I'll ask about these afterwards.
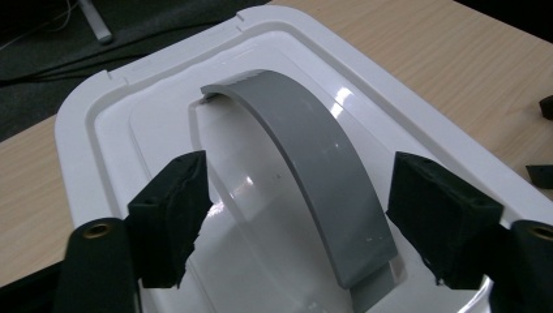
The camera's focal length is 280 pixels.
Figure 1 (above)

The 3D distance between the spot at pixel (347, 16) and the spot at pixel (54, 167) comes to 411 mm.
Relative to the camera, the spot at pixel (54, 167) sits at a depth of 294 mm.
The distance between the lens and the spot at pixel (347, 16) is 401 mm.
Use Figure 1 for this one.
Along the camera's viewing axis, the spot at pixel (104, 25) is 1444 mm out.
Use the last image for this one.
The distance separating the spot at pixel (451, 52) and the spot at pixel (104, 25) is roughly 1642 mm.
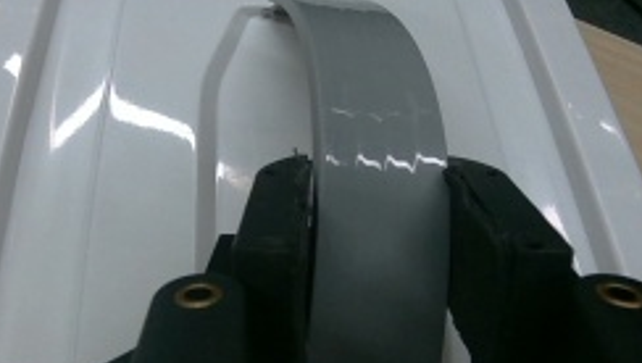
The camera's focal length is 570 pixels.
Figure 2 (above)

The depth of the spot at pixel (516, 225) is 87 mm.
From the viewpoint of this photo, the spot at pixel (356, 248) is 109 mm away.
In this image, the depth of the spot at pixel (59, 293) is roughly 206 mm.
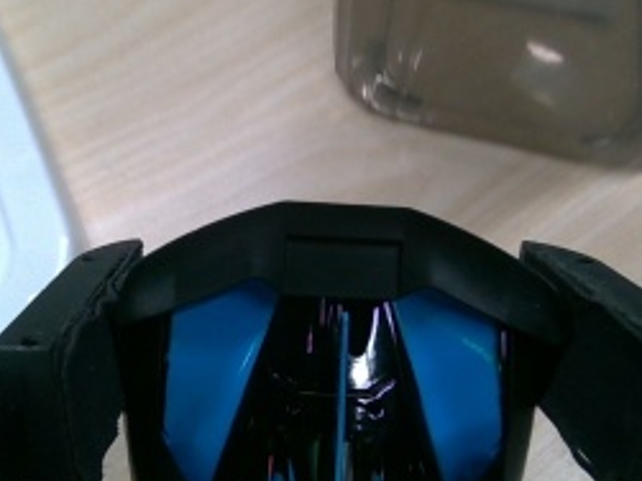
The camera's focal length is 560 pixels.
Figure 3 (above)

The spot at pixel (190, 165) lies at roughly 189 mm from the camera.
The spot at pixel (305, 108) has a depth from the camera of 203 mm.
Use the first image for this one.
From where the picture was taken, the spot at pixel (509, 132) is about 289 mm away.
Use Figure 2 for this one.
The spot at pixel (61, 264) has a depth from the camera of 211 mm.
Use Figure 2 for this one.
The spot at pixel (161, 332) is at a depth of 68 mm.
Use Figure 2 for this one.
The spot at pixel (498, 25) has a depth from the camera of 286 mm.
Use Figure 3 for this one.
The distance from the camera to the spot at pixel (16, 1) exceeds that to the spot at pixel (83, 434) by 145 mm.
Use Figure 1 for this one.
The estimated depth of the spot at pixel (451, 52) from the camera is 354 mm.
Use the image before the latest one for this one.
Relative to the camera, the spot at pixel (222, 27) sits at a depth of 265 mm.
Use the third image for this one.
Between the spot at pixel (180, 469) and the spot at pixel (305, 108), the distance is 151 mm.
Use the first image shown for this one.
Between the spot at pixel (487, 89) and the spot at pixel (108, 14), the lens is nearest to the spot at pixel (487, 89).
